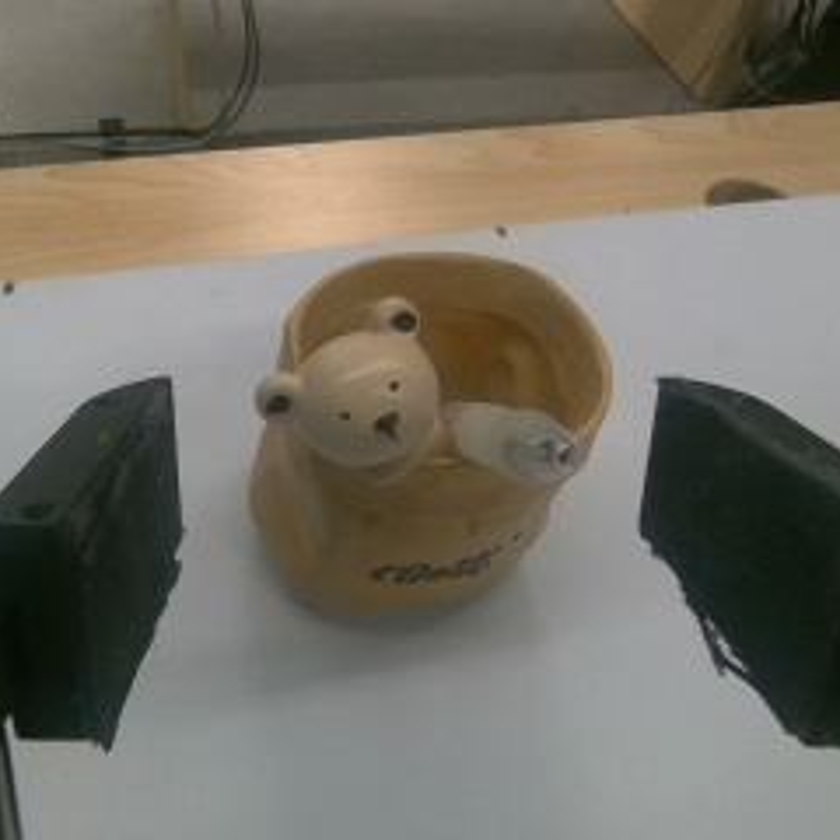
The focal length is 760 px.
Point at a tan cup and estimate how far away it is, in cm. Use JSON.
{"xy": [418, 526], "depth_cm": 17.4}
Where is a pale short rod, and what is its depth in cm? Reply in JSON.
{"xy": [512, 439], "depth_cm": 12.9}
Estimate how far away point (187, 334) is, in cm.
28.0
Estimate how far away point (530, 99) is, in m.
1.561
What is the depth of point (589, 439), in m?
0.169
